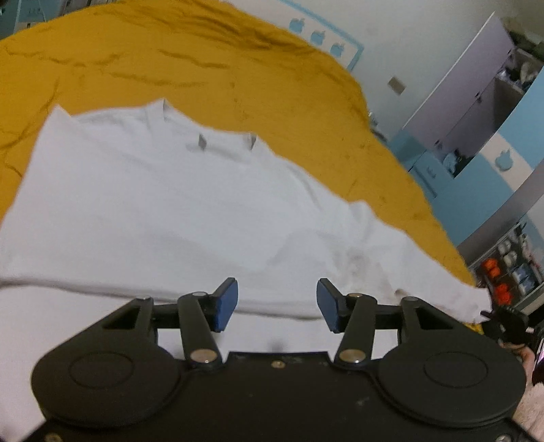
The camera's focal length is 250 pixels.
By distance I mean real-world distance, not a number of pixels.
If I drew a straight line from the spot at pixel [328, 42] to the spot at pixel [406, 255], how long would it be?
162.8 centimeters
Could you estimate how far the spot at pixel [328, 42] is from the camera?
141.7 centimeters
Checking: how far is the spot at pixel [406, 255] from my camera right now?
43.6 centimeters
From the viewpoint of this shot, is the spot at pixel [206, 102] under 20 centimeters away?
no
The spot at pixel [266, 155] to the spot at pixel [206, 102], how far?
19.0 centimeters
